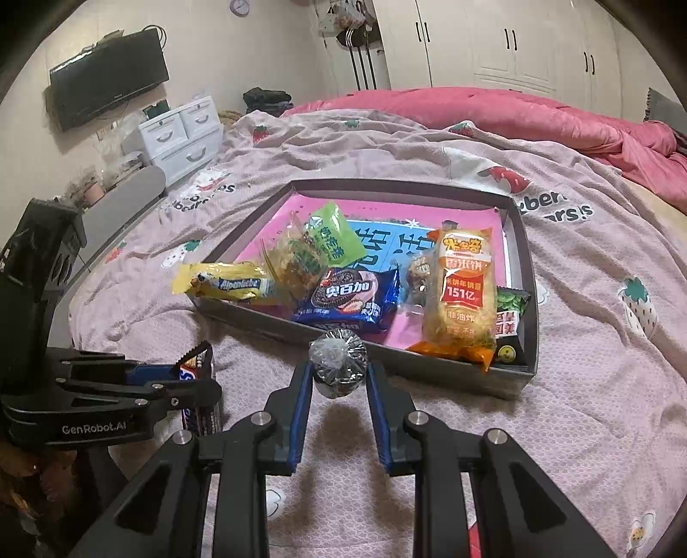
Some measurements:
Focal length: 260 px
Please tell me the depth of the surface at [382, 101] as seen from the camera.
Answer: 0.580 meters
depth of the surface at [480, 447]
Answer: 0.063 meters
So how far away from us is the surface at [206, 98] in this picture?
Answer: 1.081 meters
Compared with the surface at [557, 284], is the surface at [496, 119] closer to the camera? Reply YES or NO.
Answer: NO
